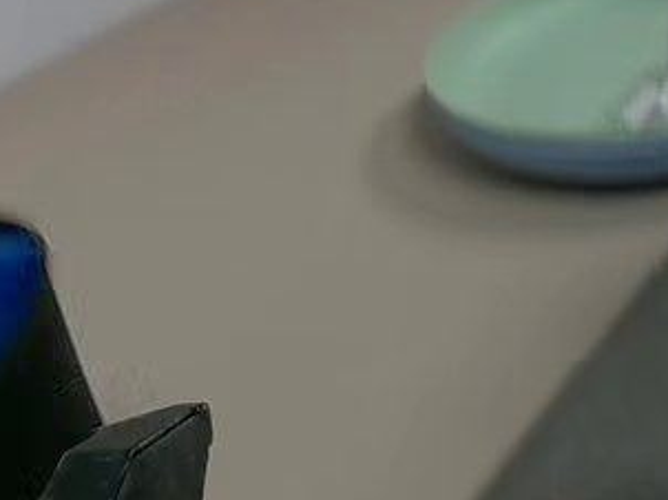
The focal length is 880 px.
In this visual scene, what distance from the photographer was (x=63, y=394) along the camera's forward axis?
0.143 meters

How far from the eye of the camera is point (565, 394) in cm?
21.5

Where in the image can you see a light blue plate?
(664, 160)

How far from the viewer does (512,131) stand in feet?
1.089

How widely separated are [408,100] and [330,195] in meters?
0.087

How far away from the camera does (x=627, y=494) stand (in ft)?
0.590

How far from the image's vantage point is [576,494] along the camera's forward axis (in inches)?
7.28

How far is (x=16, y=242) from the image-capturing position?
0.505ft

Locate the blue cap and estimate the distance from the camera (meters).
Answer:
(3,266), 0.152 meters

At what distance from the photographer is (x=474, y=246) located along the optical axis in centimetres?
30.5

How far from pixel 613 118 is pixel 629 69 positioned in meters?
0.047

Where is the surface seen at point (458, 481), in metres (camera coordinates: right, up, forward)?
(0.032, -0.060, 0.219)

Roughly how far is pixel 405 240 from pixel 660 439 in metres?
0.145

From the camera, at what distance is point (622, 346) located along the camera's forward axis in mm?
224

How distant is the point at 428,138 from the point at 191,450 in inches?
12.05

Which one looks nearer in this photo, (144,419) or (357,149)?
(144,419)

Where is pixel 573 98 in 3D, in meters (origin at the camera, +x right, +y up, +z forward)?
(0.104, 0.065, 0.381)
